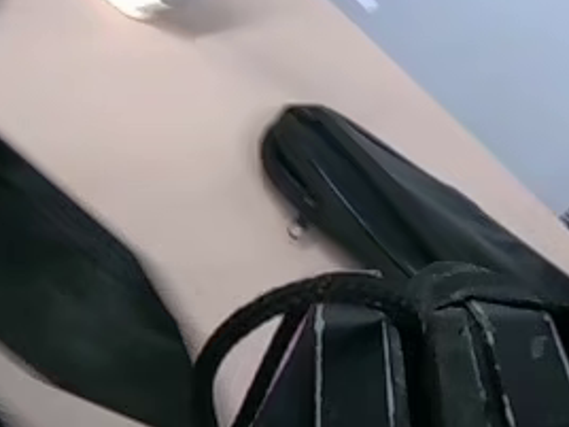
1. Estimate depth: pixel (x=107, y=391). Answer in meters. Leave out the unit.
0.149
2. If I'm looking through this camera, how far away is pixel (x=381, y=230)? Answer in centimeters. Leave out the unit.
43.7
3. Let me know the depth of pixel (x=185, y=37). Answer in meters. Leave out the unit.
0.504
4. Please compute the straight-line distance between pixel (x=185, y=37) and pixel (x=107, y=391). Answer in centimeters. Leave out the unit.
38.0
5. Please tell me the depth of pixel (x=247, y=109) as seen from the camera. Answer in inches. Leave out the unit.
19.3
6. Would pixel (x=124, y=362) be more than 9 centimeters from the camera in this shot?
yes
